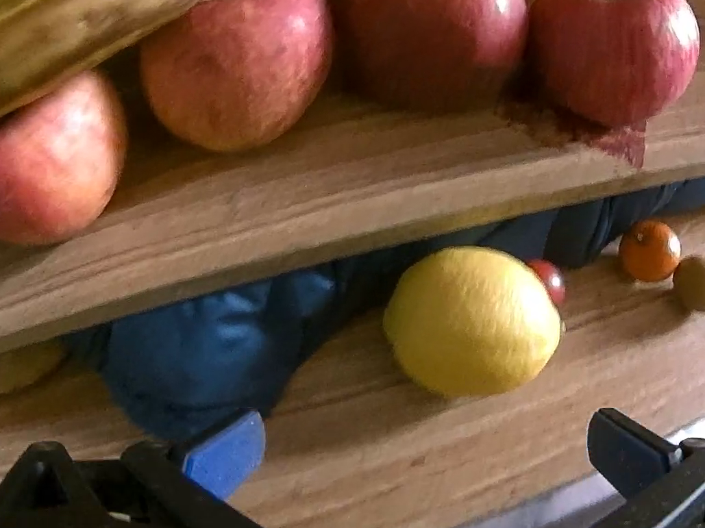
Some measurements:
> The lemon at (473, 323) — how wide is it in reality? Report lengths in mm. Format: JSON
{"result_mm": 57}
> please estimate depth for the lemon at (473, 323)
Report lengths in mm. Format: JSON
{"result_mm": 165}
